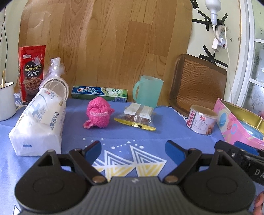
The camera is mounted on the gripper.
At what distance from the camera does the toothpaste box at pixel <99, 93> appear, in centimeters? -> 40.2 cm.
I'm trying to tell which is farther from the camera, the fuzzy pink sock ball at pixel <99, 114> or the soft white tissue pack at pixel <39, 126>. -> The fuzzy pink sock ball is the more distant one.
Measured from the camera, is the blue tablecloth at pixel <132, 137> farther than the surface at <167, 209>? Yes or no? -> yes
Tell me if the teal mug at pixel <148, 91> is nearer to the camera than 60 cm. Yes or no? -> yes
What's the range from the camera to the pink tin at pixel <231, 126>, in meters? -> Looks like 0.256 m.
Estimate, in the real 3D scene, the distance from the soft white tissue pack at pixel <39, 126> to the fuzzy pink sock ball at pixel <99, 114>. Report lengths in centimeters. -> Roughly 11.6 cm.
